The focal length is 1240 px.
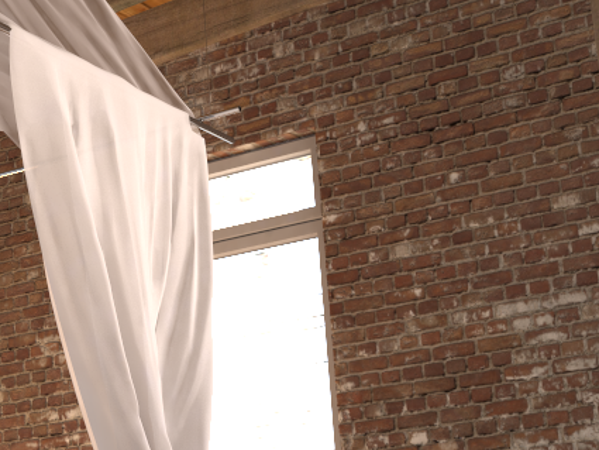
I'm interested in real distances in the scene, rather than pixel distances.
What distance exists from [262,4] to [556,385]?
7.46 feet

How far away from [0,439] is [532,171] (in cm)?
296

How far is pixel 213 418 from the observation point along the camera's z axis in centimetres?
573

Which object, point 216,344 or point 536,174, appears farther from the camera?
point 216,344

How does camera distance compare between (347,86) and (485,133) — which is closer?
(485,133)

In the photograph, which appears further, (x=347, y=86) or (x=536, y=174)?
(x=347, y=86)

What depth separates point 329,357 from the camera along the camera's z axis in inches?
216

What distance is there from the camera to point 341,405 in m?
5.33

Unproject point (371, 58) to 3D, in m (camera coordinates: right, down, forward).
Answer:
(0.32, -0.74, 5.61)

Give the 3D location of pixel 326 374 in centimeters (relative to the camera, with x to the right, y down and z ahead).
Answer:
(12, 67, 550)

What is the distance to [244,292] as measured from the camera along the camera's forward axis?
579 cm

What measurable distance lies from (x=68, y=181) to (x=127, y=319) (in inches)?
16.1

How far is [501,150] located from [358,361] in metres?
1.08

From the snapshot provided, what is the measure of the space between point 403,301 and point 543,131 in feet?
2.99

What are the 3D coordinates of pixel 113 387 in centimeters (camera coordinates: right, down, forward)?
(-48, 42, 320)

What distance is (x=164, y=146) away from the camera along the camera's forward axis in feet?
11.8

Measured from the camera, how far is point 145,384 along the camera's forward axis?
3.28 m

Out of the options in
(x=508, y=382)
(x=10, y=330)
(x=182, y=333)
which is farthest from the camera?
(x=10, y=330)

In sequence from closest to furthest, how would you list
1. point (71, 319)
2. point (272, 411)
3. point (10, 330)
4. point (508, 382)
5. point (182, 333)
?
point (71, 319) < point (182, 333) < point (508, 382) < point (272, 411) < point (10, 330)

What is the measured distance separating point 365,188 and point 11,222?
202 centimetres

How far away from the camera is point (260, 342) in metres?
5.69

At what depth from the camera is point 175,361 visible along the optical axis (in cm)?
348

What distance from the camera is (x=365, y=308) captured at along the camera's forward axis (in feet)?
17.6
